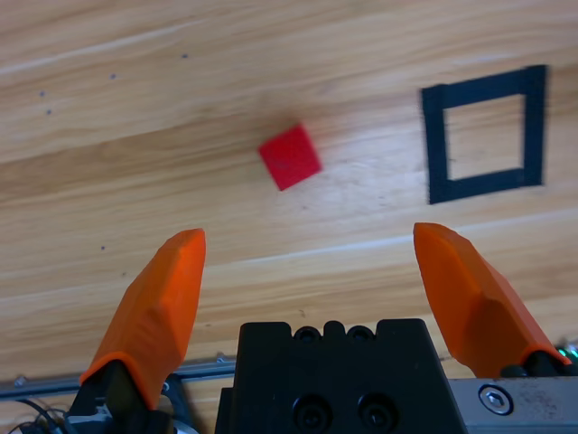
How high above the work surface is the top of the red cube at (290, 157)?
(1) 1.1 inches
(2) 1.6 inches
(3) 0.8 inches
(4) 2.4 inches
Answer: 2
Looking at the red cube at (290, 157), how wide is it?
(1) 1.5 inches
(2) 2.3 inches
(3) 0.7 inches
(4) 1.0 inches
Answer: 1
